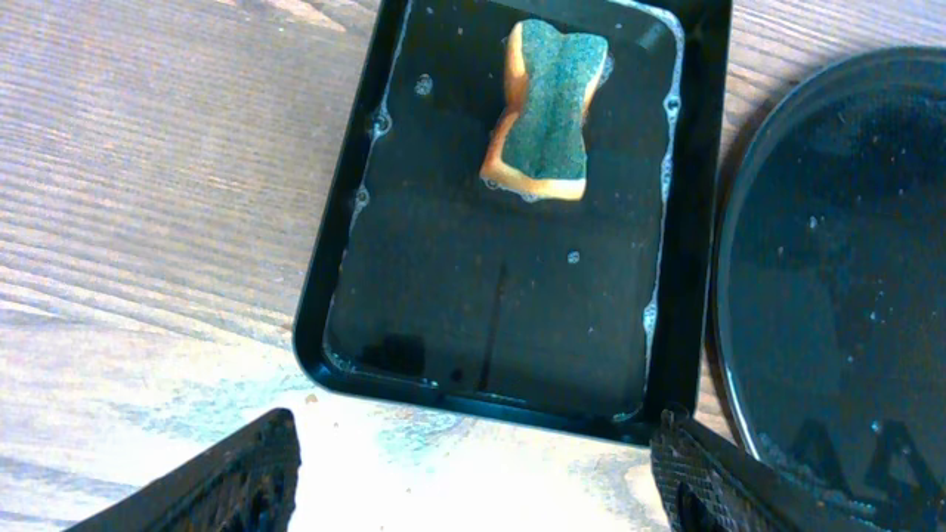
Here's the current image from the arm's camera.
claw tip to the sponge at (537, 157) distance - 0.18 metres
